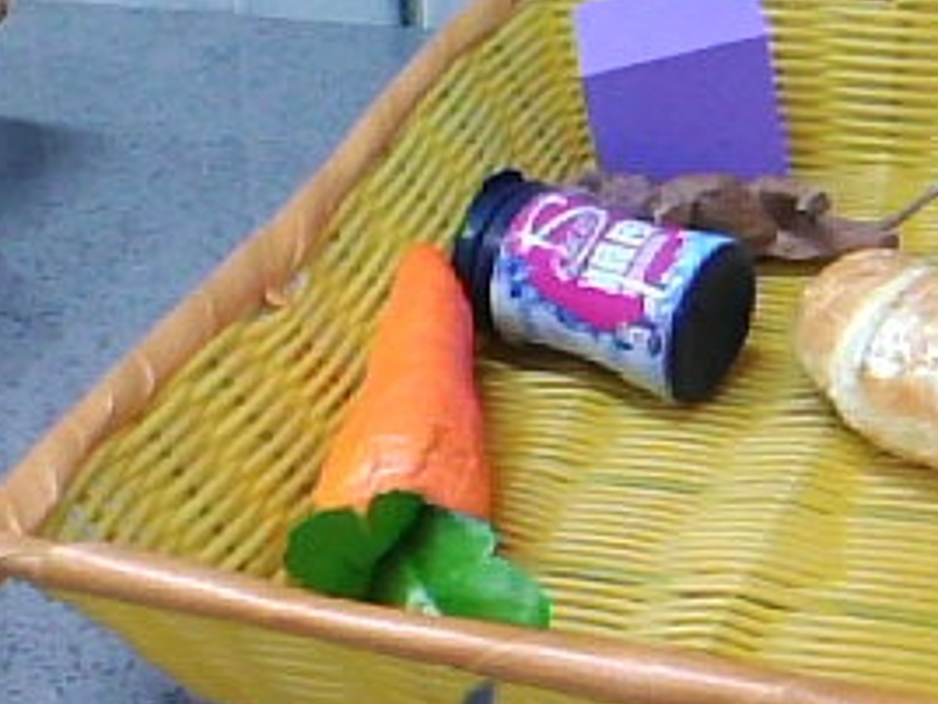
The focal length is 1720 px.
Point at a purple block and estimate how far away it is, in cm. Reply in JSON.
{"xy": [680, 78], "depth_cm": 53.6}
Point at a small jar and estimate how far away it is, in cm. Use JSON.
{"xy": [617, 288], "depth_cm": 47.2}
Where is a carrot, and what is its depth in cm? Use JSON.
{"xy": [414, 436], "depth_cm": 39.9}
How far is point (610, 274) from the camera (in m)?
0.47
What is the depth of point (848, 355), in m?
0.45
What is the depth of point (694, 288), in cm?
46.5
